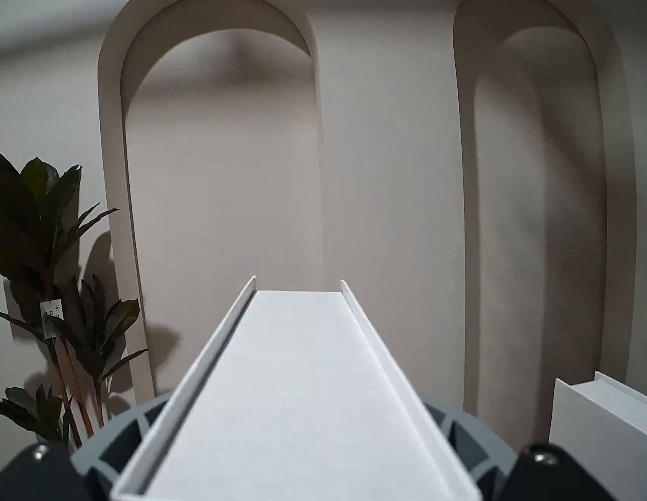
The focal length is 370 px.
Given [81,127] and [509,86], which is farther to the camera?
[509,86]

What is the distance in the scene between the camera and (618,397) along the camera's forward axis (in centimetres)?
23.1

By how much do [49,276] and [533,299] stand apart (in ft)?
6.32

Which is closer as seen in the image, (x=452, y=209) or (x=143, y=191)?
(x=452, y=209)

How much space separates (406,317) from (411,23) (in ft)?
3.50

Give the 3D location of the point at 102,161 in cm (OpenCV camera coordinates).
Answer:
(-78.7, -32.8, 126.2)

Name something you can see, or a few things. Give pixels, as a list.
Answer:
- shorter white book [298, 410]

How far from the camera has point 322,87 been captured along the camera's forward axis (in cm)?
131.1

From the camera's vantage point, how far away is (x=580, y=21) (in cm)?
150.2

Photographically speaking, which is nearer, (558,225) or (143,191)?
(143,191)

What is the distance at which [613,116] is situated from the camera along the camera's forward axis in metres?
1.50

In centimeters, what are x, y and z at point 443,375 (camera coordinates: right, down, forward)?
(46.8, 47.8, 140.0)

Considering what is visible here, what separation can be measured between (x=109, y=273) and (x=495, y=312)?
158.2 centimetres

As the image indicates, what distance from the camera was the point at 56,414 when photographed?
1.03 meters

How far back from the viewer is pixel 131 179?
146.0 cm

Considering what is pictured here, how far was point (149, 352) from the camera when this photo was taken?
1.51 m

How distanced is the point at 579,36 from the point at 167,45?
181.0cm

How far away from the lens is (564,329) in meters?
1.63
